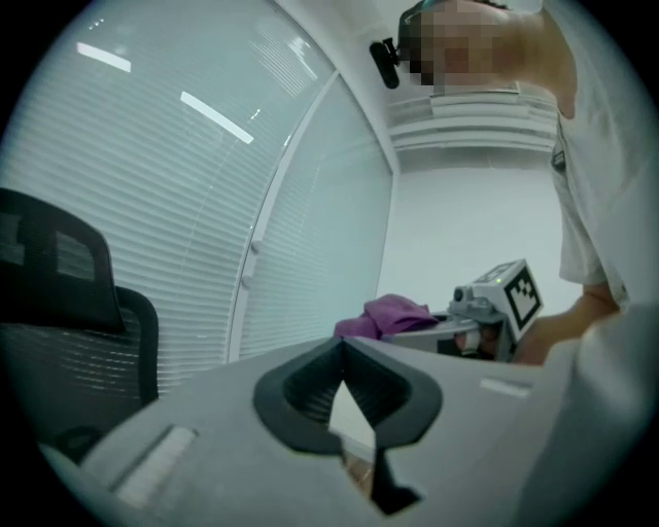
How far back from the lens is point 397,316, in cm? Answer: around 14.8 cm
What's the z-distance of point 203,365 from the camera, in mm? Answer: around 330 mm
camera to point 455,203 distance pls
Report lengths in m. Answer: around 1.210 m
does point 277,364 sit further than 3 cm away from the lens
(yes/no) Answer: yes
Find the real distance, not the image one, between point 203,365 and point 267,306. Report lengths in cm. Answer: around 28.5 cm
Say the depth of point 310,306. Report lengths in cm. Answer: around 68.5 cm
